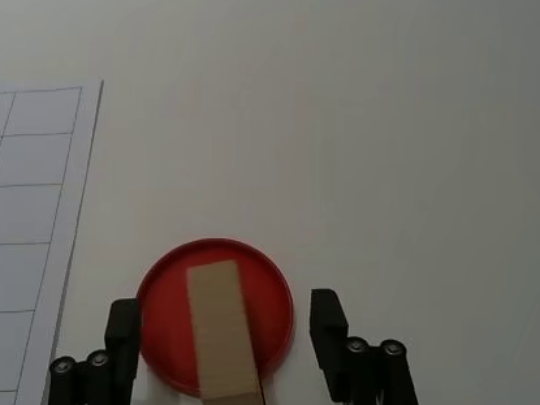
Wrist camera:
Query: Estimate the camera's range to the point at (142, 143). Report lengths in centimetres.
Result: 26.2
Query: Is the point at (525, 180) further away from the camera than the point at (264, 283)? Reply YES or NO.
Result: YES
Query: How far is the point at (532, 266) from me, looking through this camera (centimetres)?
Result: 23.3
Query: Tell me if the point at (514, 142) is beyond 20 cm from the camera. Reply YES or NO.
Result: YES
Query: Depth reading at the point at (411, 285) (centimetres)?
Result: 22.6
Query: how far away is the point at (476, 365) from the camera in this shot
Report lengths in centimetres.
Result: 20.9
